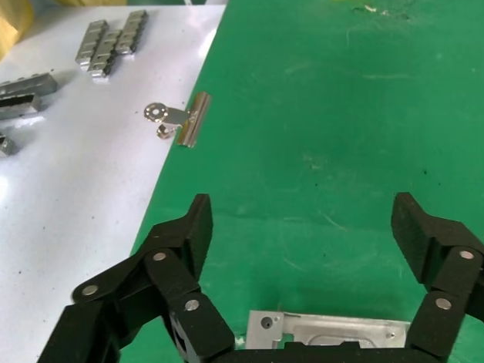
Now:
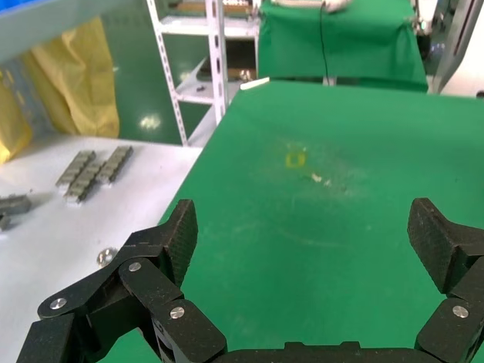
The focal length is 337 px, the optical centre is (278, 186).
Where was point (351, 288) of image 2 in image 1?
[426, 118]
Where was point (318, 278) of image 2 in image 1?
[387, 112]
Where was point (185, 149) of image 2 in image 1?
[206, 7]
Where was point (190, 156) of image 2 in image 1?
[214, 14]
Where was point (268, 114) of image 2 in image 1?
out of view
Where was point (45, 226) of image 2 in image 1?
[78, 103]
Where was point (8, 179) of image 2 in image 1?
[25, 61]
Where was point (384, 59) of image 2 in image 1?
out of view
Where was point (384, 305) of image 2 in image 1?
[464, 132]
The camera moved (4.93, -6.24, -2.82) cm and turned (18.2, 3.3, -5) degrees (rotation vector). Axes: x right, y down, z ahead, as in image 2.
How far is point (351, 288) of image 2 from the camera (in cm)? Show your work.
Match in image 1: (426, 118)
Lens distortion: small
Corrected for the turn = (426, 118) rotated by (-18.2, -3.3, 5) degrees = (403, 238)
Shift in x = 403 - 351 = 52 px
Pixels from centre = 403 - 278 = 125 px
Depth = (focal length * move right - pixels from centre * move ahead) / shift = (337 * 4.93 - 125 * (-2.82)) / 52 = (1661.41 - (-352.5)) / 52 = 2013.91 / 52 = 38.7 cm
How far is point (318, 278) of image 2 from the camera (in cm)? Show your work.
Match in image 1: (387, 112)
Lens distortion: small
Corrected for the turn = (387, 112) rotated by (-18.2, -3.3, 5) degrees = (366, 229)
Shift in y = 229 - 278 = -49 px
Pixels from centre = 229 - 186 = 43 px
Depth = (focal length * move down - pixels from centre * move ahead) / shift = (337 * (-6.24) - 43 * (-2.82)) / (-49) = (-2102.88 - (-121.26)) / (-49) = -1981.62 / (-49) = 40.4 cm
